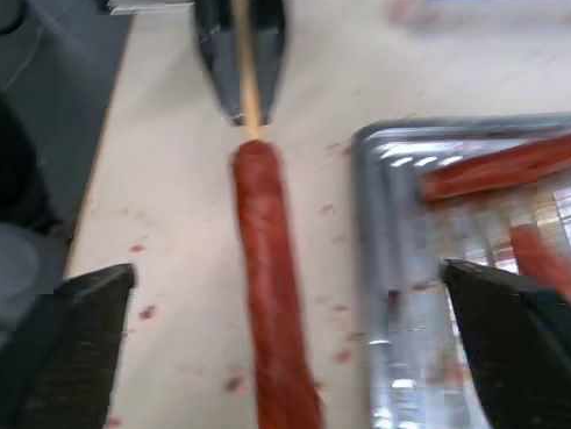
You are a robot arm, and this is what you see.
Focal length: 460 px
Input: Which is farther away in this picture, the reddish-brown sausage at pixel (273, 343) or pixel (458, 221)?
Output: pixel (458, 221)
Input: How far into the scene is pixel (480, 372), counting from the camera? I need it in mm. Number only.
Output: 85
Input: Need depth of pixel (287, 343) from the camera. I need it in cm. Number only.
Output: 10.4
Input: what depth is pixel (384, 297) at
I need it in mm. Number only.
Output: 208
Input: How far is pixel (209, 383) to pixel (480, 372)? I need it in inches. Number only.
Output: 5.6
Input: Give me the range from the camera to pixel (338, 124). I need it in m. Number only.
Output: 0.272
